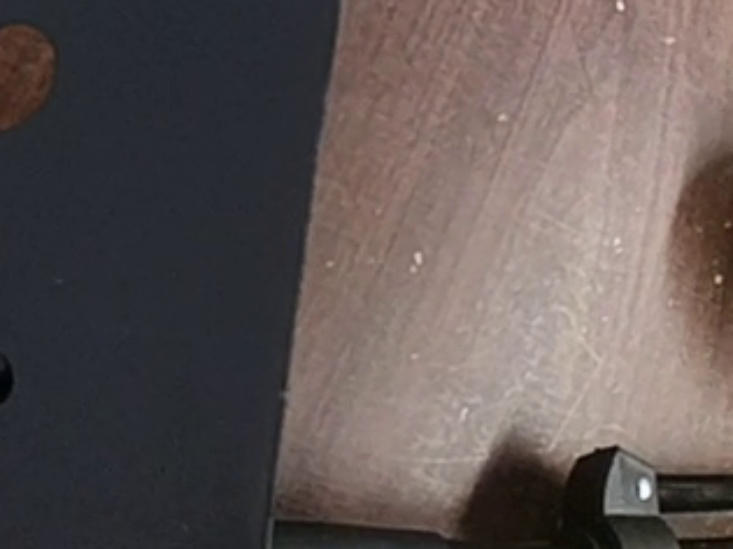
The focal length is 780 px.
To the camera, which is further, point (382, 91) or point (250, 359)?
point (382, 91)

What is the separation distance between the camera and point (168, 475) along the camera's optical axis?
0.377ft

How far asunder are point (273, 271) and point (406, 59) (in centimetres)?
13.9

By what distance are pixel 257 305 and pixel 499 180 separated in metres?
0.145

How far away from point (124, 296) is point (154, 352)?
10 millimetres

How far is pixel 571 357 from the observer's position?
250 millimetres

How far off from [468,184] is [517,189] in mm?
18

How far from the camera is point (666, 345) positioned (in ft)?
0.869

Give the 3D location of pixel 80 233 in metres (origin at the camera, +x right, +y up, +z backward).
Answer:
(-0.047, 0.006, -0.122)

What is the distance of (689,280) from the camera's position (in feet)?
0.891

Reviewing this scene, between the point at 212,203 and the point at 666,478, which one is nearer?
the point at 212,203

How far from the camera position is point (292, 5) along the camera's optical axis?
127 mm

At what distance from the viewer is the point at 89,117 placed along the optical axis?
0.126 meters

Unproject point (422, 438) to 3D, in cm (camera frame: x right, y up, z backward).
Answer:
(1.7, -4.9, -23.0)

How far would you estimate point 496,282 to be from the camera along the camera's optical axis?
0.243m

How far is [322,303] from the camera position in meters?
0.223

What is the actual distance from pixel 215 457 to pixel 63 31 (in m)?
0.079

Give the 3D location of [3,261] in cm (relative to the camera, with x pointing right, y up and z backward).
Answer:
(-6.1, 0.1, -12.2)

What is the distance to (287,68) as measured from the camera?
12.5 cm

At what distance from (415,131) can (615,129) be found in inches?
3.10

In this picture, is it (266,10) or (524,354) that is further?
(524,354)
